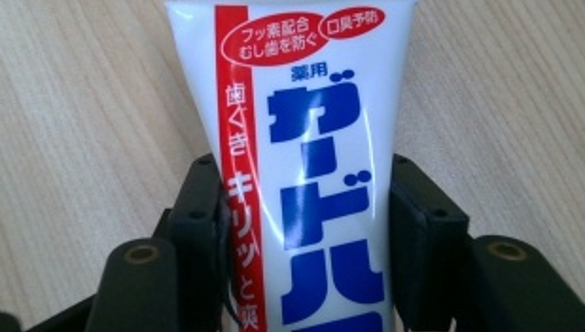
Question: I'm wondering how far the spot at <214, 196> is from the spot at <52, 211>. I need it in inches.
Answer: approximately 2.4 in

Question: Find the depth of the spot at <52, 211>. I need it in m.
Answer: approximately 0.111 m

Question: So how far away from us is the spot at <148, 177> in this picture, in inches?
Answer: approximately 4.5 in

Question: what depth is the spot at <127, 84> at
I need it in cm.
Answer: approximately 11.5 cm

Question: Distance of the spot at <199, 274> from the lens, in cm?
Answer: approximately 7.2 cm

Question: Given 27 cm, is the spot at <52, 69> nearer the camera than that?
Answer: yes

